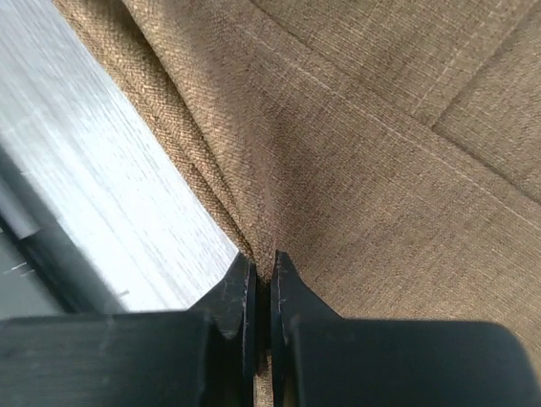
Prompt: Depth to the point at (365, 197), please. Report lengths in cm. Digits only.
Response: 14.9

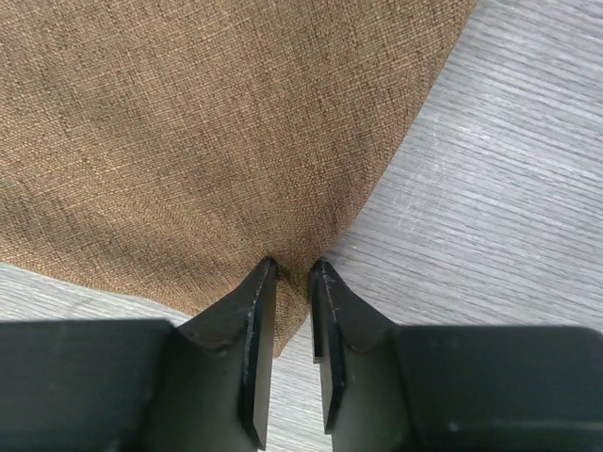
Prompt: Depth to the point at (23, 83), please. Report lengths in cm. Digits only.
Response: 12.2

